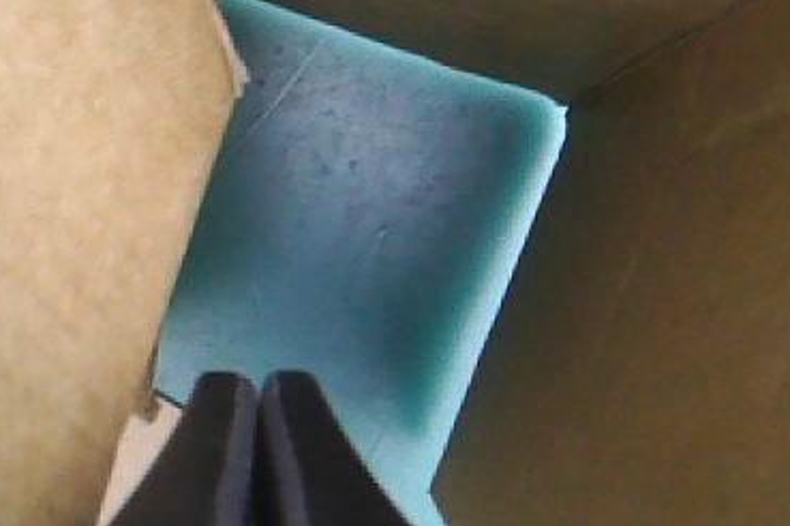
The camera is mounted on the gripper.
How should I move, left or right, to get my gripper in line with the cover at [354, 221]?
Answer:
Right
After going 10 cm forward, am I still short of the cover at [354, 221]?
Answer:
Yes
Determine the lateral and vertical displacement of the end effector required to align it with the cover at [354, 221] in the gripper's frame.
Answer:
2.7 cm to the right, 3.6 cm down
